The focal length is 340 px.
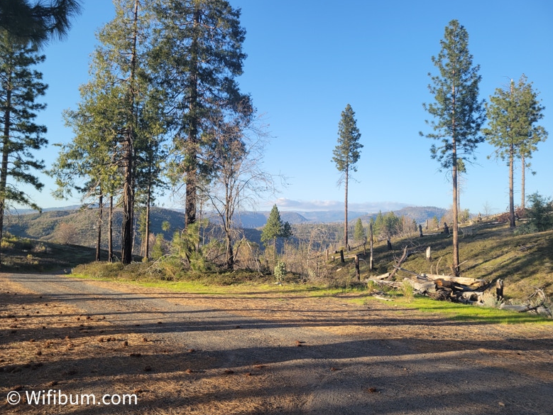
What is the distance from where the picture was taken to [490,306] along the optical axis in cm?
1011

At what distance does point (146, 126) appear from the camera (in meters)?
17.4

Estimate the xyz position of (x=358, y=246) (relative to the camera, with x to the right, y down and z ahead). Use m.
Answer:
(12.98, 6.11, 53.12)

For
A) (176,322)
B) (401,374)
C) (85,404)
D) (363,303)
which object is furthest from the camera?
(363,303)

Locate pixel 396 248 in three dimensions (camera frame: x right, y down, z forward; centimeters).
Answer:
(1483, 505, 4166)

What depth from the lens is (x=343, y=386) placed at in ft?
13.2

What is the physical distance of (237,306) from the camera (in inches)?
365

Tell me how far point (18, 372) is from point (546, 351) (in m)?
7.94

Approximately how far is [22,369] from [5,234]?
4188 centimetres

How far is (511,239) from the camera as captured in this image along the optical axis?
3111 cm

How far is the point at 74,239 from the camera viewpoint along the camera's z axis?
74.8 metres

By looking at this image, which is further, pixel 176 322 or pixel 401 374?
pixel 176 322

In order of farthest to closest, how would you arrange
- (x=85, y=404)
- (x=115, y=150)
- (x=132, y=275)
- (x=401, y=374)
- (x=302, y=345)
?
(x=115, y=150)
(x=132, y=275)
(x=302, y=345)
(x=401, y=374)
(x=85, y=404)

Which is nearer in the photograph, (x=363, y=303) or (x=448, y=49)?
(x=363, y=303)

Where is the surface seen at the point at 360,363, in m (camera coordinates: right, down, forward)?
(1.20, 2.24, 4.84)

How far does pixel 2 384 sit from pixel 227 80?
55.2 feet

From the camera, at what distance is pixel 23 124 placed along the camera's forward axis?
2311cm

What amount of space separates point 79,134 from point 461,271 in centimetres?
2879

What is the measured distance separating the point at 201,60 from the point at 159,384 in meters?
16.4

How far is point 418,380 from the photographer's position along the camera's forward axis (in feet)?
13.9

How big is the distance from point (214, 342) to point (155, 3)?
17.5m

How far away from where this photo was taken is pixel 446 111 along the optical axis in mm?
27032

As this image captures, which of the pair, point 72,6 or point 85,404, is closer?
point 85,404
